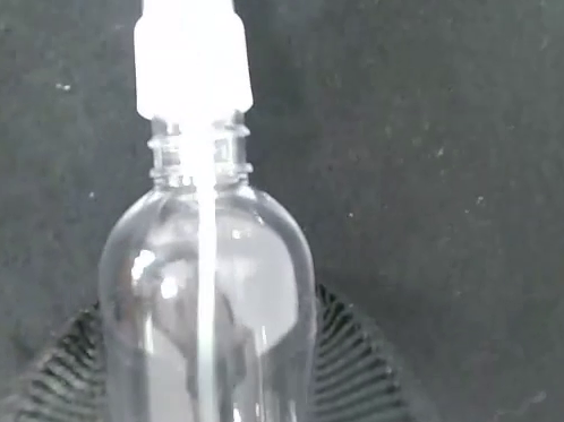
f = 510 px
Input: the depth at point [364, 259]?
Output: approximately 139 millimeters
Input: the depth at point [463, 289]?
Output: approximately 144 millimeters
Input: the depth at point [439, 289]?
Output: approximately 143 millimeters
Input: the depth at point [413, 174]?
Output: approximately 139 millimeters
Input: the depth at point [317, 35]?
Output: approximately 131 millimeters
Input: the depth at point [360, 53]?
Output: approximately 133 millimeters
